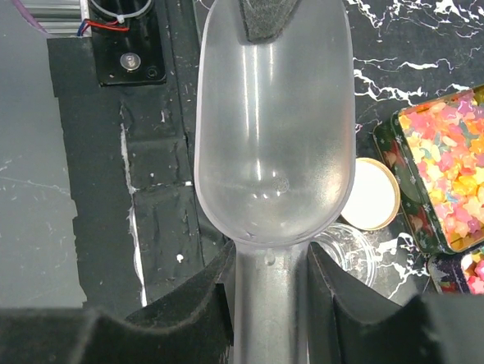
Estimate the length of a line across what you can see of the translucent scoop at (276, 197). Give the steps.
Physical size: about 6.0 cm
Edge pixels: (198, 197), (345, 197)
Size in the image = 345 - 198 = 147 px
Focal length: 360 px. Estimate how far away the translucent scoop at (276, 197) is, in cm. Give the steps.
Distance = focal length * physical size / size in the image = 360 * 6.0 / 147 = 14.7 cm
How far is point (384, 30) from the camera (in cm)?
47.1
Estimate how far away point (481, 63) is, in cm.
50.5
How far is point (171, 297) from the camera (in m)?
0.086
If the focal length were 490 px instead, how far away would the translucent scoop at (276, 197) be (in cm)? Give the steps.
Distance = focal length * physical size / size in the image = 490 * 6.0 / 147 = 20.0 cm
